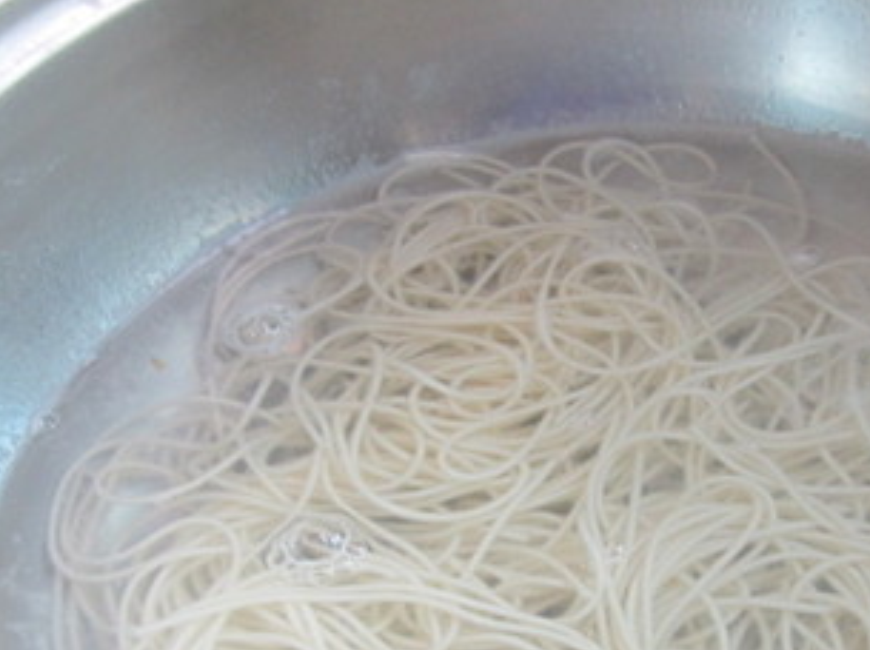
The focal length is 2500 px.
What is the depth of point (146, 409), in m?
0.499
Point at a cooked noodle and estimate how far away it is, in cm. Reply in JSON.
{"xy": [620, 620], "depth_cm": 44.8}
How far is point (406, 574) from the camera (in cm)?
46.3
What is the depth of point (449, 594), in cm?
45.8
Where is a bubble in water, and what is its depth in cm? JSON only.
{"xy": [318, 548], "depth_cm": 47.3}
